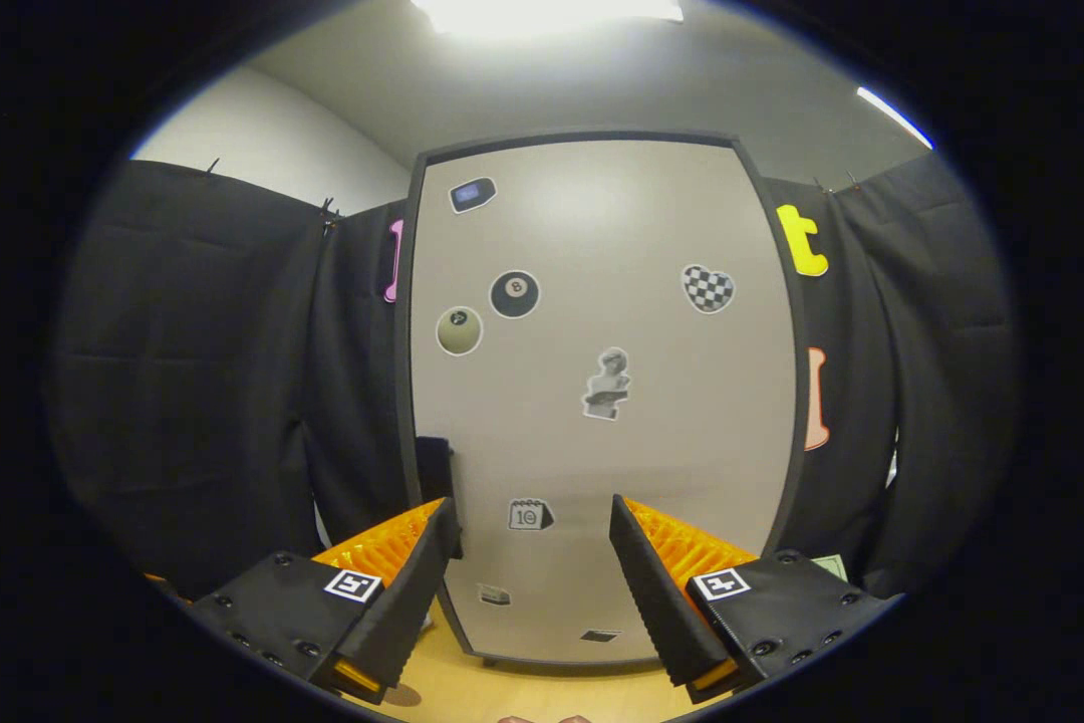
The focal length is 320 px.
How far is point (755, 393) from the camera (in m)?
0.231
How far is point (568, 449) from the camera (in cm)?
26.5
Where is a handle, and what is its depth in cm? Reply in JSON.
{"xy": [436, 467], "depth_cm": 25.9}
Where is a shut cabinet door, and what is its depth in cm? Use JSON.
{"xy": [591, 402], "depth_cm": 26.1}
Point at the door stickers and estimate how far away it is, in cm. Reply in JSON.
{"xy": [514, 294], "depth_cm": 27.6}
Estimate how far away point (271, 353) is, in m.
0.802
